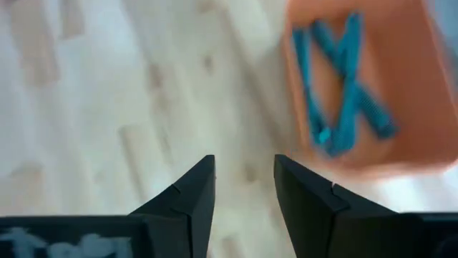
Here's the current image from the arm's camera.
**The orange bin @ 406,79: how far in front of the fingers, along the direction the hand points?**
16.9 cm ahead.

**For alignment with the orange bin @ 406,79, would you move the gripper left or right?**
Right, that's it.

